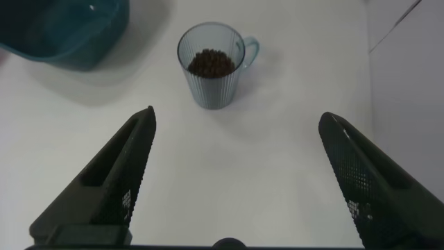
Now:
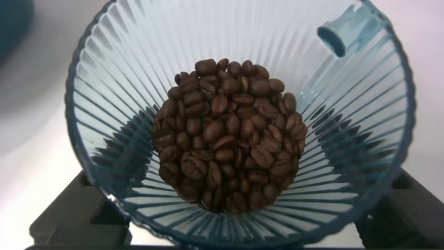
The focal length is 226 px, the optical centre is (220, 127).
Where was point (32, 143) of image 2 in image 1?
[133, 78]
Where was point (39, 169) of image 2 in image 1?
[137, 88]
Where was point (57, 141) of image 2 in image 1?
[143, 78]
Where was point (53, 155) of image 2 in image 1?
[142, 83]
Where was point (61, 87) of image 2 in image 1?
[143, 56]
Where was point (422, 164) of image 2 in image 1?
[294, 96]
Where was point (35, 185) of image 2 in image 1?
[136, 94]
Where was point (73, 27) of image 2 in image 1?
[146, 29]
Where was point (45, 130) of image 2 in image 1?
[138, 73]
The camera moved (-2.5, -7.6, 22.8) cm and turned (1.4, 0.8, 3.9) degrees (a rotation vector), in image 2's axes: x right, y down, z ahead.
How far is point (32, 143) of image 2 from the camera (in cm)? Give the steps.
Same point in image 1: (133, 78)
Lens distortion: small
Corrected for the turn = (133, 78) rotated by (-1.4, -0.8, -3.9) degrees = (127, 90)
Disparity in x = 127 - 32 = 95 px
Pixels from centre = 127 - 220 = -93 px
Depth = (focal length × move right - pixels from centre × move ahead) / disparity = (226 × (-2.5) - (-93) × 22.8) / 95 = (-565 - (-2120.4)) / 95 = 1555.4 / 95 = 16.4 cm
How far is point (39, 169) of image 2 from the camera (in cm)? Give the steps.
Same point in image 1: (137, 88)
Lens distortion: small
Corrected for the turn = (137, 88) rotated by (-1.4, -0.8, -3.9) degrees = (131, 99)
Disparity in x = 131 - 39 = 92 px
Pixels from centre = 131 - 220 = -89 px
Depth = (focal length × move right - pixels from centre × move ahead) / disparity = (226 × (-2.5) - (-89) × 22.8) / 92 = (-565 - (-2029.2)) / 92 = 1464.2 / 92 = 15.9 cm
